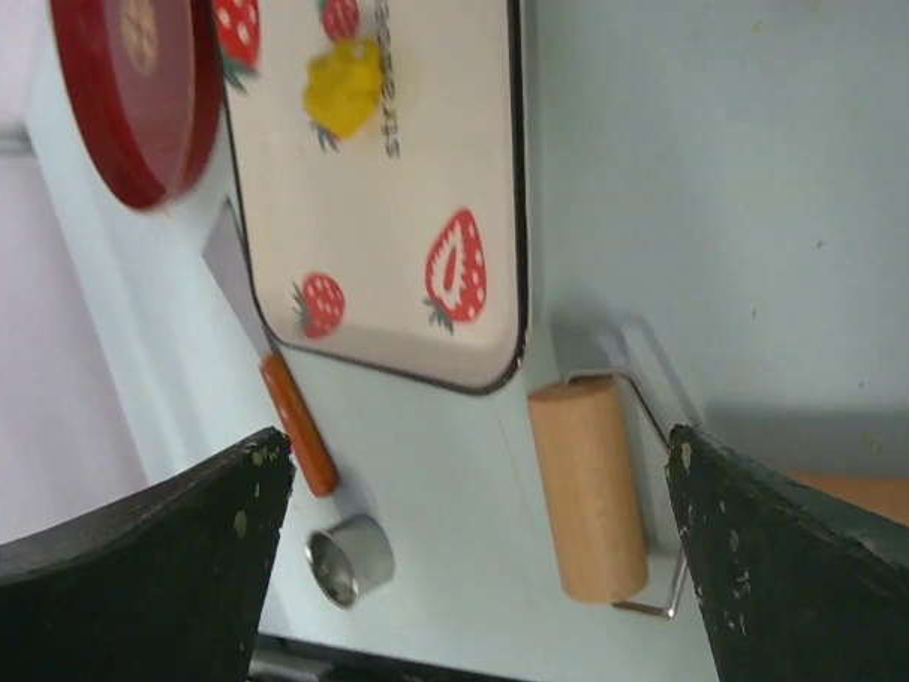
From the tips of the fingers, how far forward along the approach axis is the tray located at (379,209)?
roughly 22.3cm
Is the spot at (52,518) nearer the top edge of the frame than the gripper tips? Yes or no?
no
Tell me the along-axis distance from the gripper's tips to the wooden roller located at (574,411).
roughly 7.0cm
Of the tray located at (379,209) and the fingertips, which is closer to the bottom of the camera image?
the fingertips
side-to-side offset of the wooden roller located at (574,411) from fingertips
right: 3.9cm
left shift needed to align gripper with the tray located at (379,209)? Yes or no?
yes
